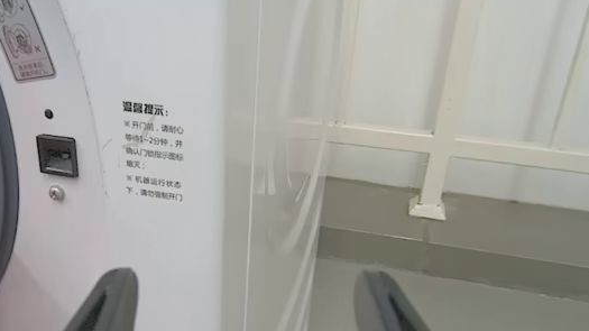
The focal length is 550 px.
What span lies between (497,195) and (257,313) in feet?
3.30

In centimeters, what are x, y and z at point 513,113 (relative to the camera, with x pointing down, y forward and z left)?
(-10.1, 115.8, -43.0)

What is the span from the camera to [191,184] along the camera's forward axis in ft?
0.82

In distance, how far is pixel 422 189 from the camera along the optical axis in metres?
1.12

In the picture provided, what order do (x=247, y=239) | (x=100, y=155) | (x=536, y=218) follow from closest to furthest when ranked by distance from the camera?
1. (x=100, y=155)
2. (x=247, y=239)
3. (x=536, y=218)

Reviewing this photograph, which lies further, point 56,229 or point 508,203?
point 508,203

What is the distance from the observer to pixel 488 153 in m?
1.08

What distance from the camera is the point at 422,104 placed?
1.16 m

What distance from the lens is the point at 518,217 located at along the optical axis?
118.1cm

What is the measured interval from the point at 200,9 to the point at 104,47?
0.05 metres

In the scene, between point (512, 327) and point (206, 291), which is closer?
point (206, 291)

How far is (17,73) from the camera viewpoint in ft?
0.88

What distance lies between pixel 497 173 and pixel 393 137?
0.972 ft

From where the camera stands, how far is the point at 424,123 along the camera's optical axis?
45.80 inches

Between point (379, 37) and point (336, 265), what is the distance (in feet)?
1.49

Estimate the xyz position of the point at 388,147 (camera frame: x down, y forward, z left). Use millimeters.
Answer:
(-33, 1084, -176)

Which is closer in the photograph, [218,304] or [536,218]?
[218,304]

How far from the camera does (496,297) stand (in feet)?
3.28

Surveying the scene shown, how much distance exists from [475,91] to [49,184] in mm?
1005

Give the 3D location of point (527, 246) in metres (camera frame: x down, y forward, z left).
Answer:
(0.154, 1.085, -0.434)

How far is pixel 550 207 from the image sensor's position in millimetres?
1244

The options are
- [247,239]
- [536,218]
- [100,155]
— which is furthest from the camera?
[536,218]

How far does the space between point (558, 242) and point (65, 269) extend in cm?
102.5
